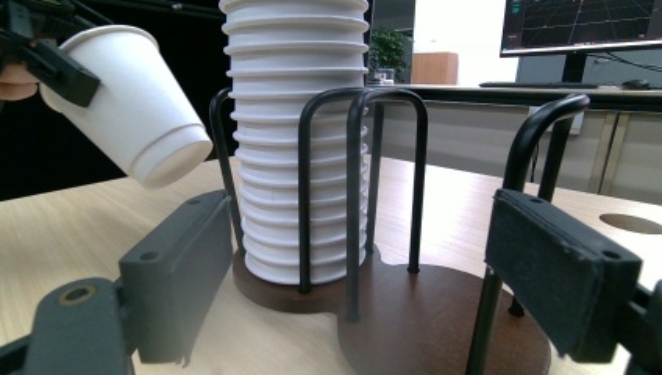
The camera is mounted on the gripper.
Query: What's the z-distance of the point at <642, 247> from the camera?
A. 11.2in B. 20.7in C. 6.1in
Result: A
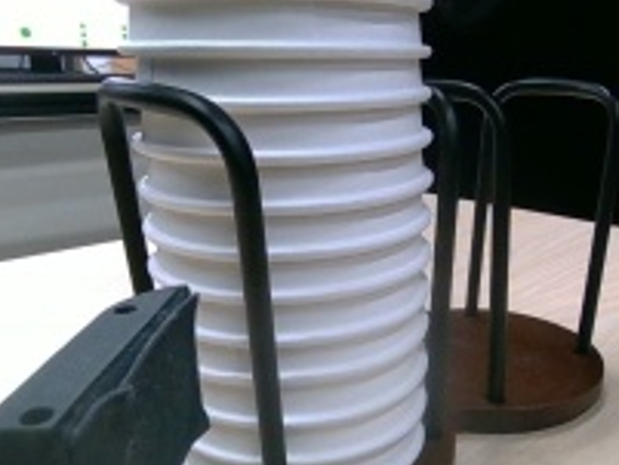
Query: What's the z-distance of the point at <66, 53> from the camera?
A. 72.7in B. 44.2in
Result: A
